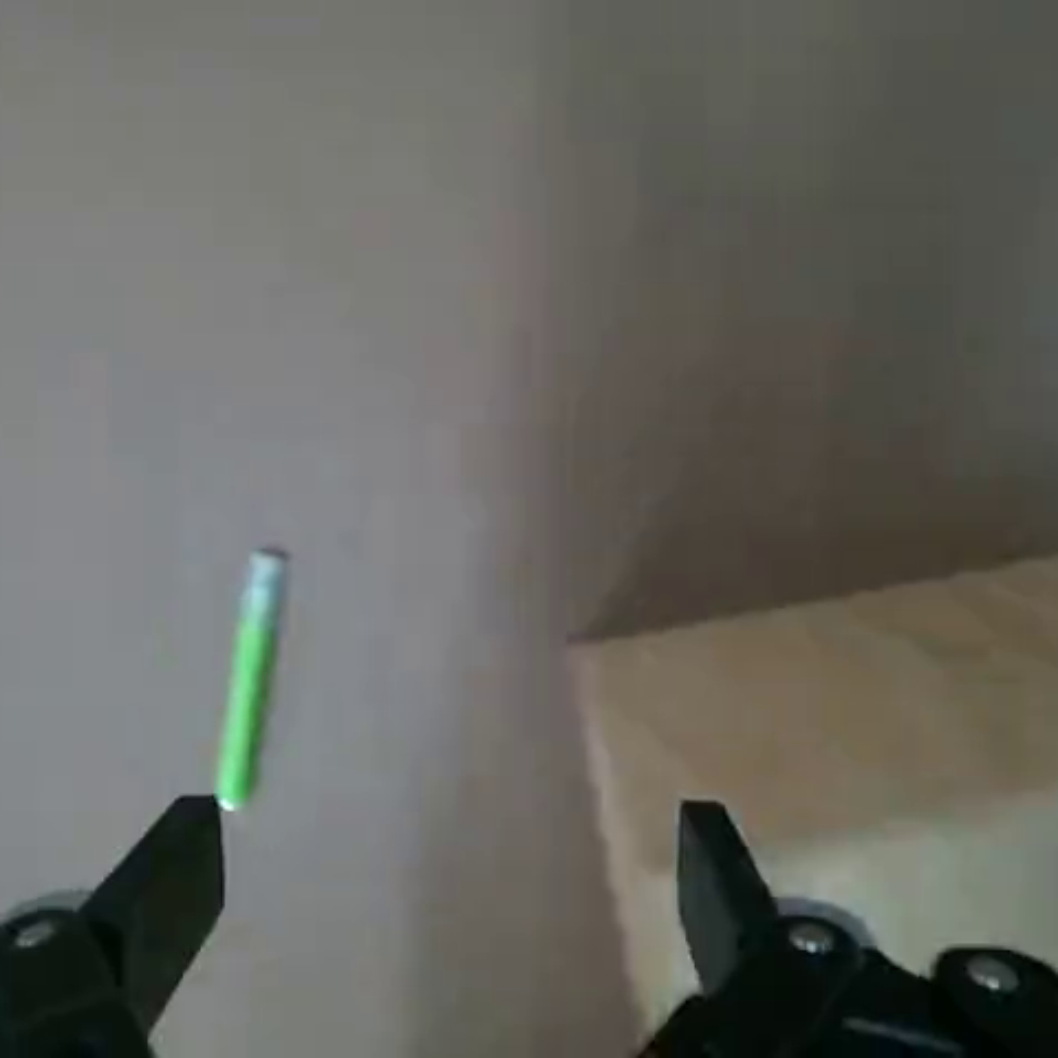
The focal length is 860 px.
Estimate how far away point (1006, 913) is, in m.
0.211
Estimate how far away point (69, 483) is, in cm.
39.9
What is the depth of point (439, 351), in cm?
39.1
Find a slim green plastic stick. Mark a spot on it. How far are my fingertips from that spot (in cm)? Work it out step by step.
Where the fingertips would meet: at (454, 818), depth ≈ 15.6 cm
Slim green plastic stick: at (254, 651), depth ≈ 41.1 cm
Forward = object depth − fingertip depth = 41.1 − 15.6 = 25.5 cm
Right of the fingertips ≈ -10.9 cm
Down from the fingertips ≈ 0.2 cm
Total distance = √(forward² + right² + down²) = √(25.5² + (-10.9)² + 0.2²) = 27.7 cm
